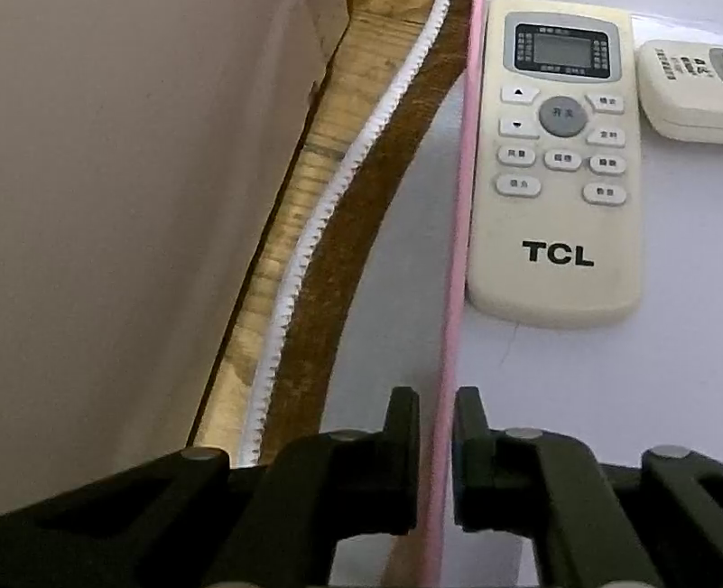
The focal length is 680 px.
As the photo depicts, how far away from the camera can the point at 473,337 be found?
0.203 m

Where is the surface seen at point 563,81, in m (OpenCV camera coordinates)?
(0.067, -0.071, 0.213)

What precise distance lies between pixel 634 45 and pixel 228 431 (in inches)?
7.53

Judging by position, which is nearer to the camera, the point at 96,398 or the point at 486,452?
the point at 486,452

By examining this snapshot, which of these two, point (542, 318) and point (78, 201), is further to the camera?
point (542, 318)

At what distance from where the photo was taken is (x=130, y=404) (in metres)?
0.168

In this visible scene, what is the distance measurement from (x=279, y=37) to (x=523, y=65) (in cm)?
8.3

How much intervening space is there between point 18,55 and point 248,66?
0.089m

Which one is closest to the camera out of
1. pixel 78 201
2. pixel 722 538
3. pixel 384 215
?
pixel 722 538

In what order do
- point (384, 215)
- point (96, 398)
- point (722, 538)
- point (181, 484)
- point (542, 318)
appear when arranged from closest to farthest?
1. point (722, 538)
2. point (181, 484)
3. point (96, 398)
4. point (542, 318)
5. point (384, 215)

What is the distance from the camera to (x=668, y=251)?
204mm

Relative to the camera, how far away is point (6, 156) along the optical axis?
0.103 m

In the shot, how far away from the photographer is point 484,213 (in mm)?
200

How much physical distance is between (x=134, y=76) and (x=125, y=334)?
0.061 metres

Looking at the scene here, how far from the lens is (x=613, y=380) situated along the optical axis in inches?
7.67

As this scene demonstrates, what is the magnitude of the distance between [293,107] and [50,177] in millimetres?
115

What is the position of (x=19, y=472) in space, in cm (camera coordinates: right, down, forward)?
(-7.3, 3.8, 12.7)

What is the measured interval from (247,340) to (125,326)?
0.210 ft

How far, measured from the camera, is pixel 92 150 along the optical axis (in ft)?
0.416

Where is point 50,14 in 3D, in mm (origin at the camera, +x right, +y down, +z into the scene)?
(-55, -47, 102)

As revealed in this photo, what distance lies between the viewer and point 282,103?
209 millimetres

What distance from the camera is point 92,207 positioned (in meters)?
0.132

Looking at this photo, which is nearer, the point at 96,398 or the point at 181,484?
the point at 181,484
